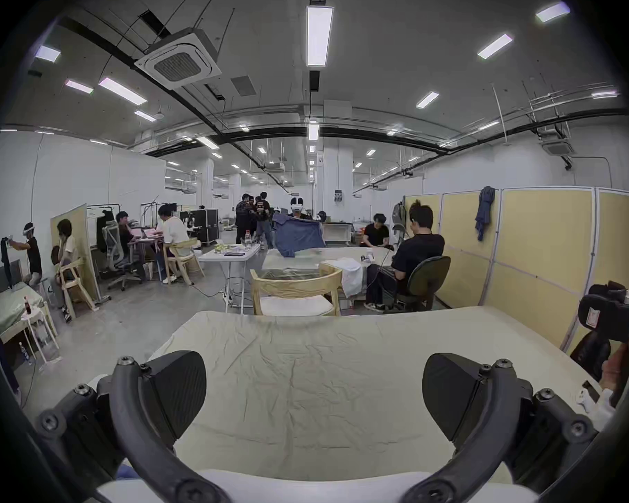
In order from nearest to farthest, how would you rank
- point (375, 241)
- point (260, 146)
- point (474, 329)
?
point (474, 329), point (375, 241), point (260, 146)

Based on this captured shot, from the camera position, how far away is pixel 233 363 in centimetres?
63.8

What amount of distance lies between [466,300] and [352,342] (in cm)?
164.2

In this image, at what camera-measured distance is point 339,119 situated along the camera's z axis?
5788 millimetres

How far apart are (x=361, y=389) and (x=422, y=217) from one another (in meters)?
1.378

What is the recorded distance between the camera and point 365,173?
7897 mm

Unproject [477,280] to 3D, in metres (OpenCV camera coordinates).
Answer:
(1.611, 0.278, 1.501)

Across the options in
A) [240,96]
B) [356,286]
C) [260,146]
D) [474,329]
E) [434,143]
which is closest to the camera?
[474,329]

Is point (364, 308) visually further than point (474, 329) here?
Yes

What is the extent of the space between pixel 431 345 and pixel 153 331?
7.392 ft

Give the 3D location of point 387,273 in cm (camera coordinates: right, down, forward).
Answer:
(64.1, 19.1, 164.2)

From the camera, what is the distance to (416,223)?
1.483 metres

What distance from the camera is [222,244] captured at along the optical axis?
5.332ft

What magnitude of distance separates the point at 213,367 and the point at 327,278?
0.685 metres

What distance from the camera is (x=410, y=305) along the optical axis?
162.9 centimetres

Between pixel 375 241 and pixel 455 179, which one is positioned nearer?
pixel 375 241

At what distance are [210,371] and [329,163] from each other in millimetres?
6647

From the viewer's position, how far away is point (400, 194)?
11.055ft

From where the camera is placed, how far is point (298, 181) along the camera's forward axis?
25.206 ft

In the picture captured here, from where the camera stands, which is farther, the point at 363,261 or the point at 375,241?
the point at 375,241

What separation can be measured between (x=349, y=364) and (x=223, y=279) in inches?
111.92

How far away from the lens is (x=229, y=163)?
7.440 metres

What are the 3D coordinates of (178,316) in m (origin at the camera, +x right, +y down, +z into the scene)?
(-1.492, 0.699, 1.748)
